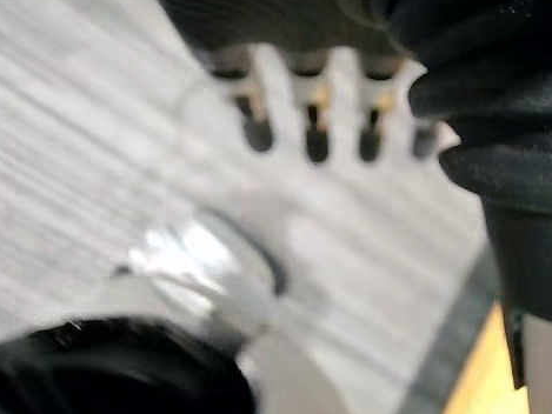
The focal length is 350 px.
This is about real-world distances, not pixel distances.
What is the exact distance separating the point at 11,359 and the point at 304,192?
49.9 centimetres

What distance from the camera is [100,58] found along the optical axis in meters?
0.573

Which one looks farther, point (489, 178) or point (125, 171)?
point (125, 171)

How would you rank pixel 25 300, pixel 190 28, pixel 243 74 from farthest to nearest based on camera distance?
pixel 25 300 > pixel 243 74 > pixel 190 28

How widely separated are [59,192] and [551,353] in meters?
0.597

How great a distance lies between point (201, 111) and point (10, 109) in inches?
9.65

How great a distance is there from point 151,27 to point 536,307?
2.118 feet

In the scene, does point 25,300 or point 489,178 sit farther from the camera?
point 25,300

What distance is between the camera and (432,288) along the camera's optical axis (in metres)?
0.652

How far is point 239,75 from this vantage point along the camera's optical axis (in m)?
0.151

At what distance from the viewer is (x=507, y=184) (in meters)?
0.059

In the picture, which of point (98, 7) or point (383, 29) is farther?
point (98, 7)

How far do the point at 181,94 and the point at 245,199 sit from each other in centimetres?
18.6

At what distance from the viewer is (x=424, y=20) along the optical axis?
0.208ft

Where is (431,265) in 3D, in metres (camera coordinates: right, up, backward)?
(0.303, -0.114, -0.655)

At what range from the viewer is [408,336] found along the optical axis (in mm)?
633

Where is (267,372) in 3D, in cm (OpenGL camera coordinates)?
(-0.4, -8.1, -17.0)

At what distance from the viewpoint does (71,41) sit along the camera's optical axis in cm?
56.6

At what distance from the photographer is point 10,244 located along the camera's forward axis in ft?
1.732

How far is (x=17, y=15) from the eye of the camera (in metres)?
0.555

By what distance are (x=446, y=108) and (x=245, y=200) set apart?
1.755ft

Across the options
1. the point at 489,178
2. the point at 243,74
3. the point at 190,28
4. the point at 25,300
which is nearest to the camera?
the point at 489,178

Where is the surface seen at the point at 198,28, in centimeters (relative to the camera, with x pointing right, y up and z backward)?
(-2.0, 4.6, -10.1)
